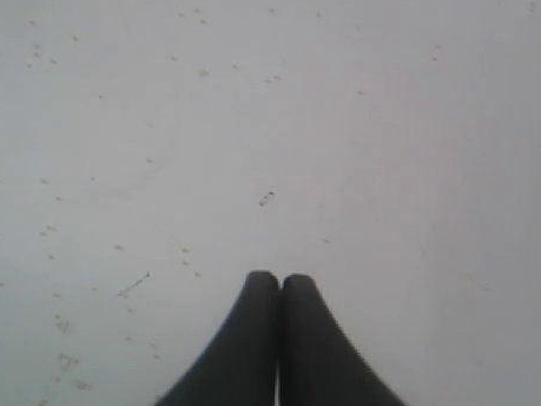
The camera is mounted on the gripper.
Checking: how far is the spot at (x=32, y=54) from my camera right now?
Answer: 25.3 centimetres
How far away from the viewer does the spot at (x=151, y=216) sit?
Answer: 24.7 centimetres
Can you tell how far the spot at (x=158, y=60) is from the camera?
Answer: 25.6 centimetres
